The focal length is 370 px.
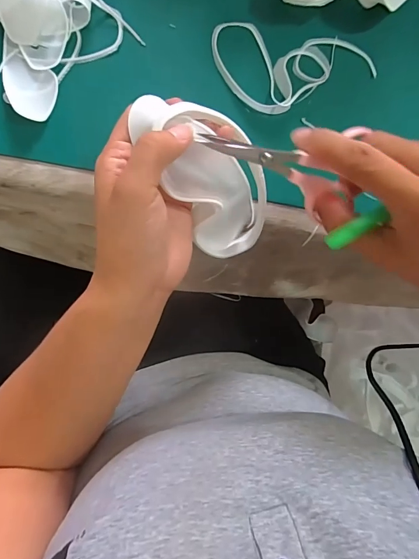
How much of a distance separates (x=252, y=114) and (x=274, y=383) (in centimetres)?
24.0

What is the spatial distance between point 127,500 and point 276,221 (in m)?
0.216

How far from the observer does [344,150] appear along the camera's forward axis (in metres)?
0.186

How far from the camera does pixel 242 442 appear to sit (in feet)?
0.831

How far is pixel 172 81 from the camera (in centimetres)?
31.1

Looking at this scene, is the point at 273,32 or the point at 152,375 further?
the point at 152,375

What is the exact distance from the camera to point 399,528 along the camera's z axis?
0.692 ft

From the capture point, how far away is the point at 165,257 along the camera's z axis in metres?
0.228

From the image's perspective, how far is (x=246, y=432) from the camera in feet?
0.853

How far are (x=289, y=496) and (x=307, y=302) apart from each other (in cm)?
41.3

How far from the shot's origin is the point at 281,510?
0.216 metres

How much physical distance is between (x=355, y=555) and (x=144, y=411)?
0.206 metres

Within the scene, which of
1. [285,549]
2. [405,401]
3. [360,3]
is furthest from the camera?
[405,401]

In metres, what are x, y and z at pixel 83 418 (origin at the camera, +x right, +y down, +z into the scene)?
(-0.096, 0.103, 0.296)

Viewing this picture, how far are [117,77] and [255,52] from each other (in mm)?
121

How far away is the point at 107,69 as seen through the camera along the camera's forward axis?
0.308 meters

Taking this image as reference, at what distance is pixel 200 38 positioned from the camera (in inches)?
11.95

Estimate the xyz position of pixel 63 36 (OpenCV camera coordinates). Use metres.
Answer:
(-0.124, -0.209, 0.303)

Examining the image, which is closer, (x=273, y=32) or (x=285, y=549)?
(x=285, y=549)

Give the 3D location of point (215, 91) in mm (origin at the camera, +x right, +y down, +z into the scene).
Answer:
(5, -164, 309)

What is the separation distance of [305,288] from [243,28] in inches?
10.76

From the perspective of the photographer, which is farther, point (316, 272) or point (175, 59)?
point (316, 272)

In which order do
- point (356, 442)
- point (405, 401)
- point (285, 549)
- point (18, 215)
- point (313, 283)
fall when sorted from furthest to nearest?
1. point (405, 401)
2. point (313, 283)
3. point (18, 215)
4. point (356, 442)
5. point (285, 549)
